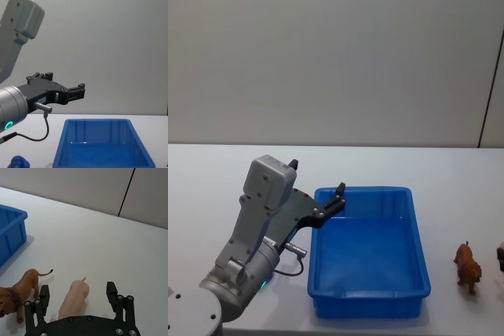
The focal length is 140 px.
| camera range to the pale pink four-legged toy animal seen at [74, 299] | 18.3 centimetres |
| direct distance the pale pink four-legged toy animal seen at [74, 299]–the brown maned toy lion seen at [18, 292] | 7.3 centimetres |
| deeper object, the brown maned toy lion seen at [18, 292] vs pixel [45, 261] | pixel [45, 261] |
| depth at pixel [93, 310] | 22.7 centimetres |
| pixel [130, 315] distance from viewpoint | 13.4 centimetres |
